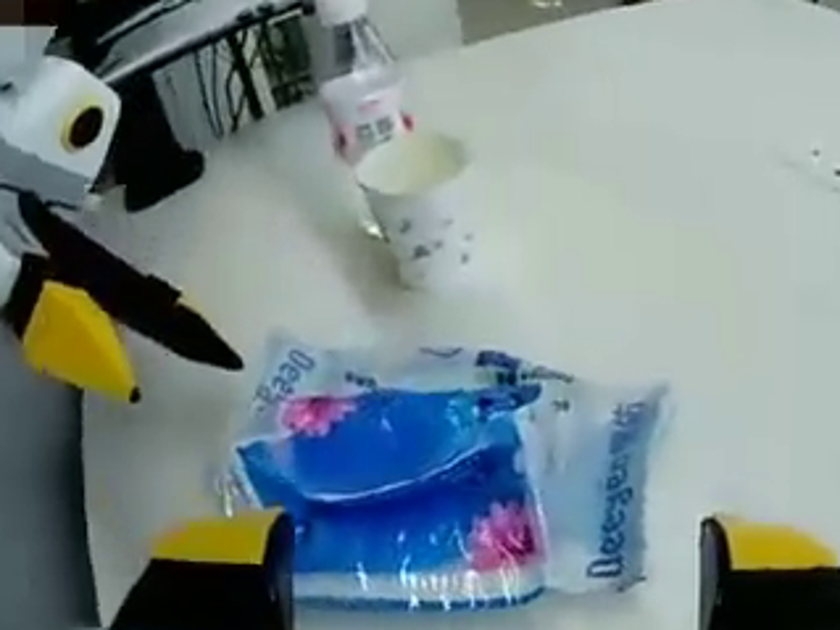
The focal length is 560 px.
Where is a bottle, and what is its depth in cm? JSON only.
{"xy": [362, 90], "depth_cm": 33.1}
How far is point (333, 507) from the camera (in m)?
0.213
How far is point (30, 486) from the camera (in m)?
0.237
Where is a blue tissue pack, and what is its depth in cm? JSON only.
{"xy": [448, 478], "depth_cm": 21.1}
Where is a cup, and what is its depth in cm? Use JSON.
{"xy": [425, 254], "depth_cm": 32.7}
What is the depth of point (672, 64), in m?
0.604
